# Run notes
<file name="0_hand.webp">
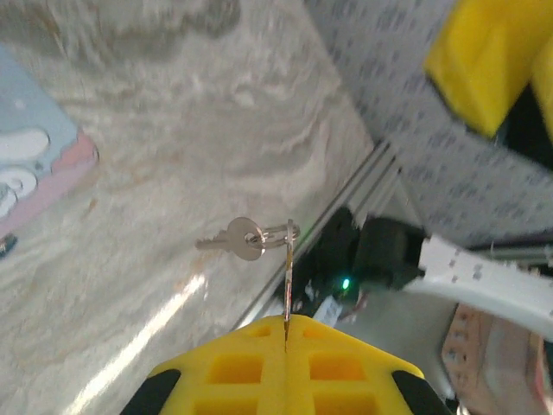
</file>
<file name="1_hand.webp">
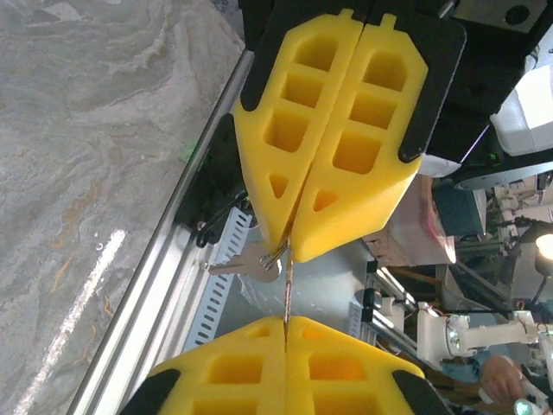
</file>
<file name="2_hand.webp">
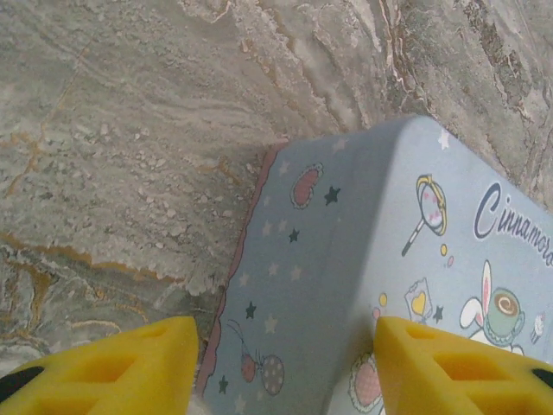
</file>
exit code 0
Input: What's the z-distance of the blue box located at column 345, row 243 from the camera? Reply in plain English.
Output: I'd say 4.2 inches.
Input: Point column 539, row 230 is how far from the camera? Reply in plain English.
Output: 6.1 inches, roughly.
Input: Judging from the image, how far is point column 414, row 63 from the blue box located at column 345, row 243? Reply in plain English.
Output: It's about 6.3 inches.
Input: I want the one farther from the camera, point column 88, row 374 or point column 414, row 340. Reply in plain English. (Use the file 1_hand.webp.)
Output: My answer is point column 414, row 340.
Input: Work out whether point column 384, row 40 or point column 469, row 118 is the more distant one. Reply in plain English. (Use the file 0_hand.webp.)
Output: Probably point column 384, row 40.
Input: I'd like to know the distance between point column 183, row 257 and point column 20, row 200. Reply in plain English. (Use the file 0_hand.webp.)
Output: roughly 6.7 inches
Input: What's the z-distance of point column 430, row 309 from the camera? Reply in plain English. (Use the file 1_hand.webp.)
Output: 37.1 inches, roughly.
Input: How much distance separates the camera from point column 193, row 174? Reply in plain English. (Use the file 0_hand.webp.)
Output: Estimated at 15.1 inches.
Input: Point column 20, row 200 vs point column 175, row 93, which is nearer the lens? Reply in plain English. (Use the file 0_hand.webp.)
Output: Point column 20, row 200 is nearer the lens.
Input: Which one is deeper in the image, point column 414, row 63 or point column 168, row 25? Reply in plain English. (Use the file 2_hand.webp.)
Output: Point column 414, row 63 is further away.
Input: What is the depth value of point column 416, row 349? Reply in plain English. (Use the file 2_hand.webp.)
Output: I'd say 2.9 inches.
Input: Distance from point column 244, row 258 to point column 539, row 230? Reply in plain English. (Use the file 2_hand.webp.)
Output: Estimated: 5.3 inches.
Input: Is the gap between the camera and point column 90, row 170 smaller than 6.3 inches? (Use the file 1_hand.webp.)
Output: nope
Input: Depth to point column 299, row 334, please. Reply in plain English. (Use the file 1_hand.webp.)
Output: Maybe 3.0 inches.
